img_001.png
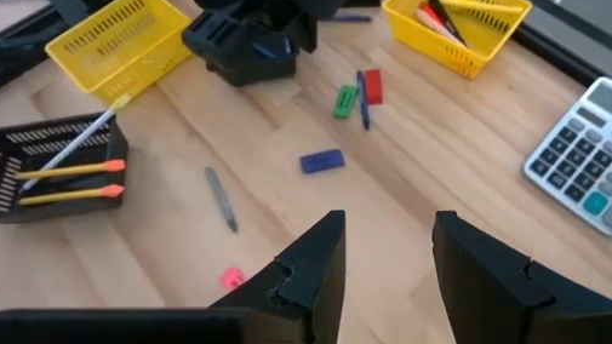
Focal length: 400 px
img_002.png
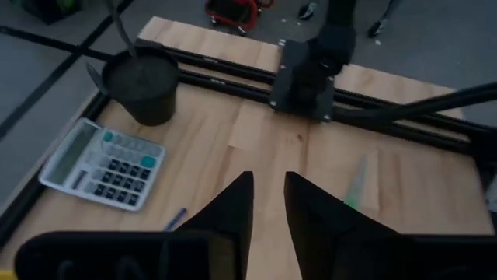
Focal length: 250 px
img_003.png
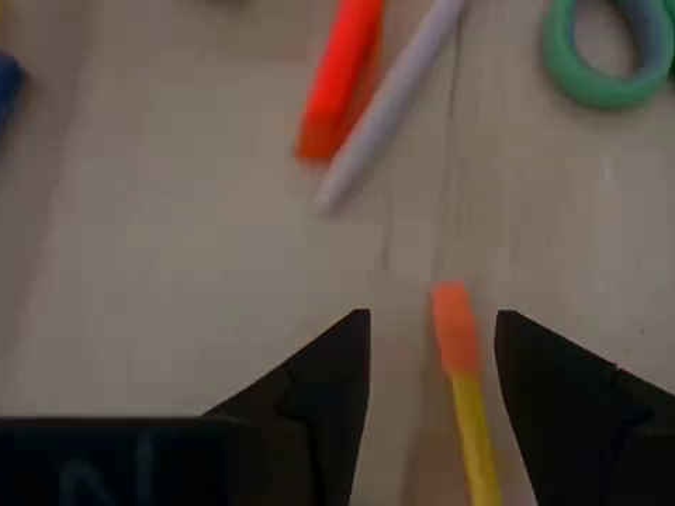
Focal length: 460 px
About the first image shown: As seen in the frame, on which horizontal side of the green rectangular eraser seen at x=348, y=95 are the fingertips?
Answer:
Right.
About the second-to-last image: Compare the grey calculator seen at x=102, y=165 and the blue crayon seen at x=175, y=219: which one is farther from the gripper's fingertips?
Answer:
The grey calculator.
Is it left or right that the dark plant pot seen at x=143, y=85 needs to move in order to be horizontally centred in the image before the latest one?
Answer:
Right.
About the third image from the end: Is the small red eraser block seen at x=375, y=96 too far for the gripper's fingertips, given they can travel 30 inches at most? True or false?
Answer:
False.
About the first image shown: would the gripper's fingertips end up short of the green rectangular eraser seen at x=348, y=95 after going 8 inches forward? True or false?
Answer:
True.
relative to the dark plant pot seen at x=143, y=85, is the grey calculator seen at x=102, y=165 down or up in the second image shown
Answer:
Down.
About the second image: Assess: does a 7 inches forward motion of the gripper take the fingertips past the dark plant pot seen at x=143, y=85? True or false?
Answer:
False.
